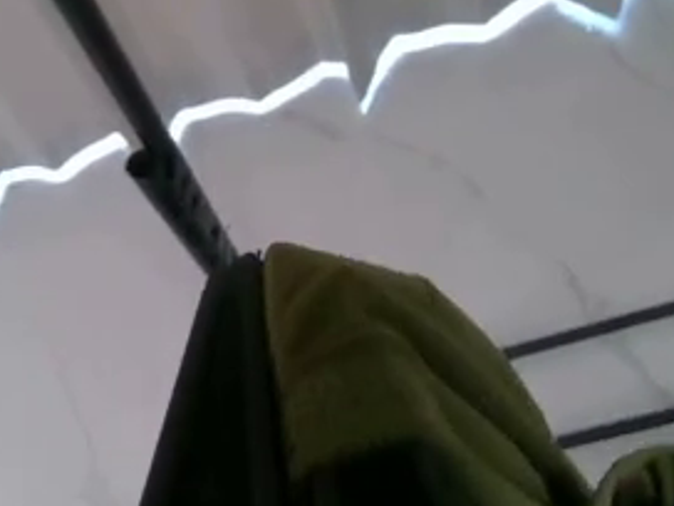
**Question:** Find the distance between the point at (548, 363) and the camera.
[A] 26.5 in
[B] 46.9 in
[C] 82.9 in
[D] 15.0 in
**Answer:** [B]

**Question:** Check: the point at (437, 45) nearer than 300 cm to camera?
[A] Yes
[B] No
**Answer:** [A]

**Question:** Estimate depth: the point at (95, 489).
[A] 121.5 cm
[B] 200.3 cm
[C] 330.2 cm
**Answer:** [A]

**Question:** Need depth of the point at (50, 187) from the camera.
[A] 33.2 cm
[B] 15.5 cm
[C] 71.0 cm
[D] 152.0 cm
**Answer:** [D]

